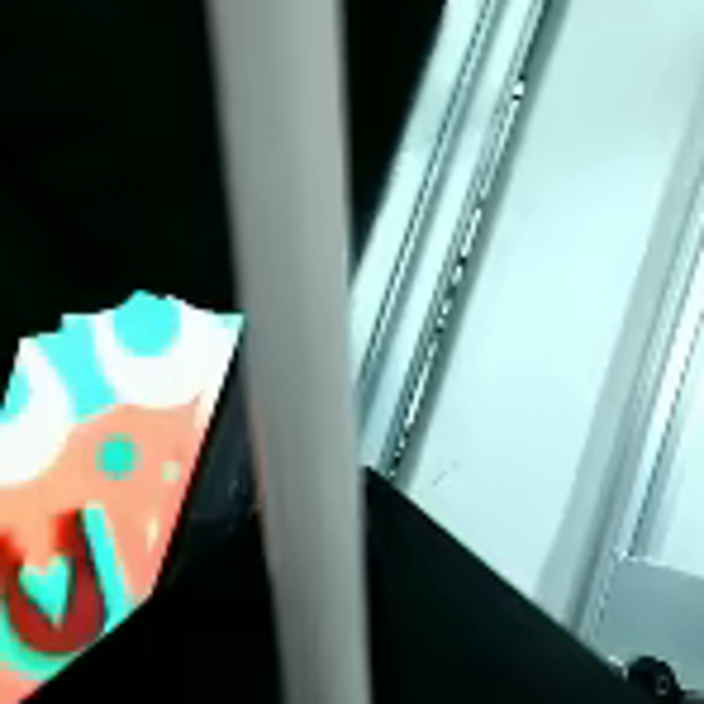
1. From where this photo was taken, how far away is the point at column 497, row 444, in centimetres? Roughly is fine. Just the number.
40
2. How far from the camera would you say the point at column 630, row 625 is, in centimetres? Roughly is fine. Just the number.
41
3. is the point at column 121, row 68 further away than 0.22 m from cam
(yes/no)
yes
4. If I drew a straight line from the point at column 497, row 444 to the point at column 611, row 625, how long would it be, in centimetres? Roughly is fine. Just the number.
8
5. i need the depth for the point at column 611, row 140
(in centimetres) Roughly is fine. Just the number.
41
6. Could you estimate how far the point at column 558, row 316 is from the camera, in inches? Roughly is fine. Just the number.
16
